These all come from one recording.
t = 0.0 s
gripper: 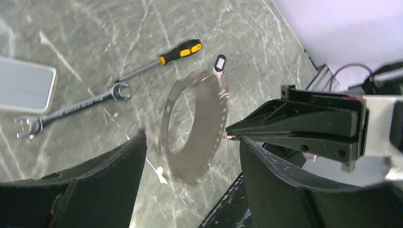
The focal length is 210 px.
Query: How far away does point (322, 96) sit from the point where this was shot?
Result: Approximately 21.4 centimeters
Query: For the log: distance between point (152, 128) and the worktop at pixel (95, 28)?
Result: Approximately 20.9 centimeters
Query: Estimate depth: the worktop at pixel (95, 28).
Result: Approximately 36.8 centimeters
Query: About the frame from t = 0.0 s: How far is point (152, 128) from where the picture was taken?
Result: Approximately 38.0 centimeters
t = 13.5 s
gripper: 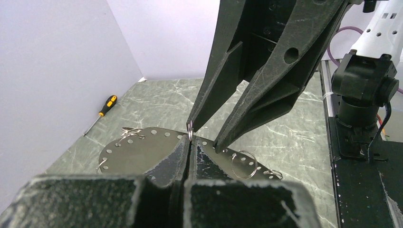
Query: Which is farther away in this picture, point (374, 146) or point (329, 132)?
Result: Point (329, 132)
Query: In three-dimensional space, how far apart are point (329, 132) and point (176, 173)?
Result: Approximately 45.7 centimeters
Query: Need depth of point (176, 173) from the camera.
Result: Approximately 8.0 centimeters
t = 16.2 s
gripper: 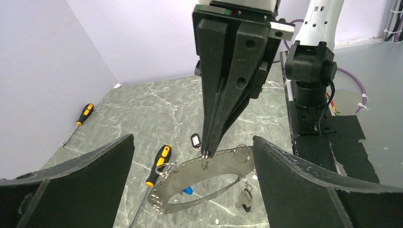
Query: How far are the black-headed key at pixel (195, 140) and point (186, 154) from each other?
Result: Approximately 4.4 centimeters
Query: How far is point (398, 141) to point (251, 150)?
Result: Approximately 33.1 centimeters
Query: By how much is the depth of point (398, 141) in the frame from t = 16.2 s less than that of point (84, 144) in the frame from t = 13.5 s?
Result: 27.9 centimeters
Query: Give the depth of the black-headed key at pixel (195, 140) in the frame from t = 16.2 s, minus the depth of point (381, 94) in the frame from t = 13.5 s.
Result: 18.0 centimeters
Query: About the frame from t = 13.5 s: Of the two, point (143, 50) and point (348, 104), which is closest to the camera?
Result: Point (348, 104)
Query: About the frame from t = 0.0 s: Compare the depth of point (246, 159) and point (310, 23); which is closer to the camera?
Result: Point (246, 159)
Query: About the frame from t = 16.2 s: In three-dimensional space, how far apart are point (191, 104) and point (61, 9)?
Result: Approximately 58.2 centimeters
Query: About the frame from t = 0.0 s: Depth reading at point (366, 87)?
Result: Approximately 27.0 centimeters
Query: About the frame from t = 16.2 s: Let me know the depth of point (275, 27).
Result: Approximately 15.2 centimeters
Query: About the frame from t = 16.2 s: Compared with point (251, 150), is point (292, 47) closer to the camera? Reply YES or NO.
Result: NO
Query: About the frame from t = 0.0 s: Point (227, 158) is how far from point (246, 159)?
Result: Approximately 32.8 centimeters
